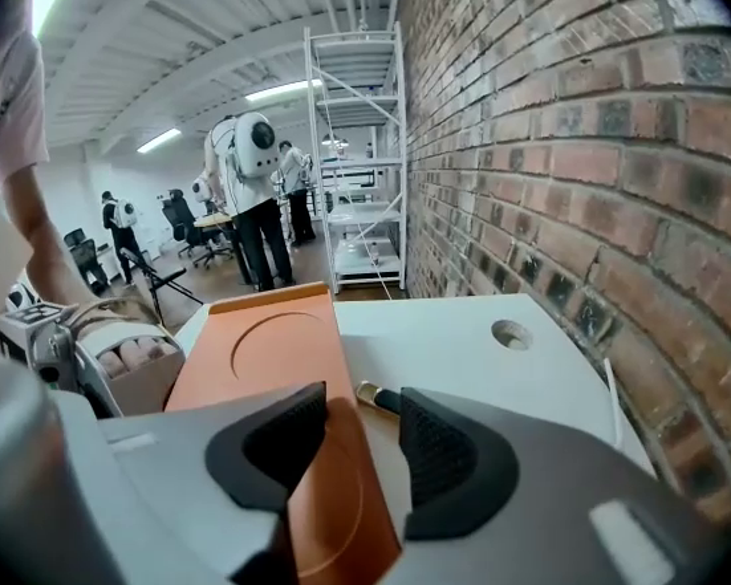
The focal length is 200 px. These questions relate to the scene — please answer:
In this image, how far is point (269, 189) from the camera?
1.303m

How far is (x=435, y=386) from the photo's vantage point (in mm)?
191

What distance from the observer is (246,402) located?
0.245 ft

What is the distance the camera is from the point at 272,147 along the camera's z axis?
1.119 m

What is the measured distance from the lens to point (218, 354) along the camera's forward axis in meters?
0.143

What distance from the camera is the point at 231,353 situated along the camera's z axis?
14.4 centimetres

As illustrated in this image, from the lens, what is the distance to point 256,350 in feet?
0.480

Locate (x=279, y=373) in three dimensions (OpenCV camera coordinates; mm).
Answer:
(-63, 59, 134)

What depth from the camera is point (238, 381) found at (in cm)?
12.8

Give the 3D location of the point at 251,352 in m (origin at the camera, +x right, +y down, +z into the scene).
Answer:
(-0.092, 0.048, 0.146)
